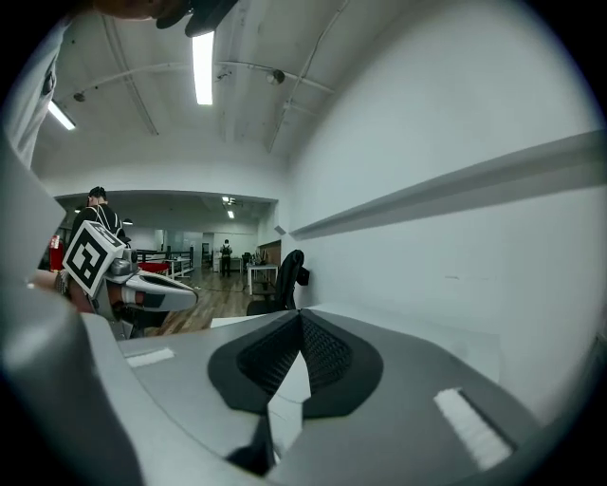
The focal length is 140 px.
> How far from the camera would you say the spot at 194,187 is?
2124 millimeters
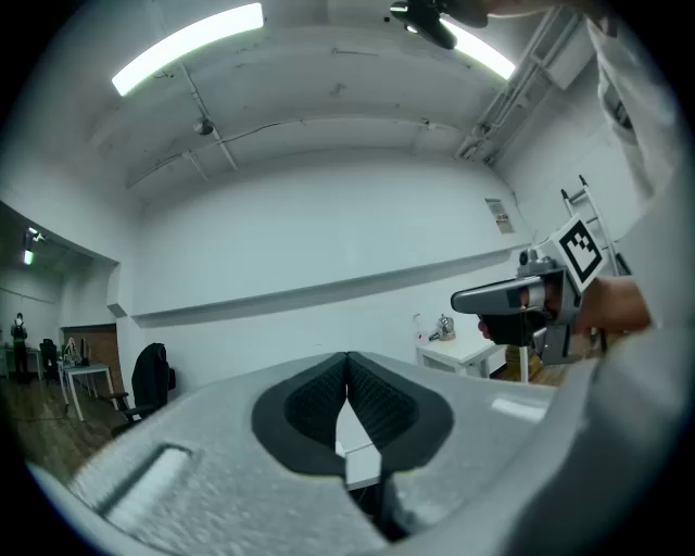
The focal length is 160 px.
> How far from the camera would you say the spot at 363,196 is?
1584 millimeters
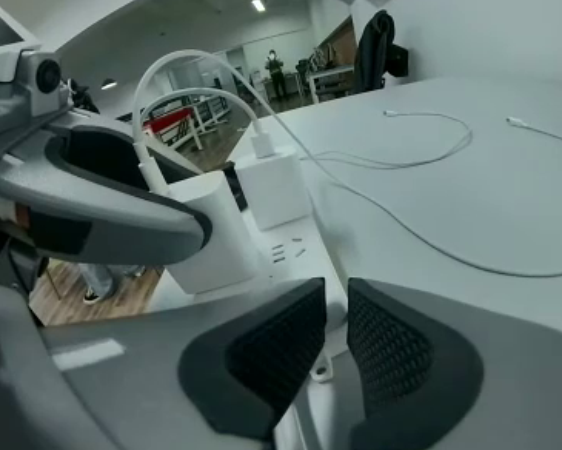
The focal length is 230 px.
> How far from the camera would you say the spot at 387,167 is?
257 millimeters
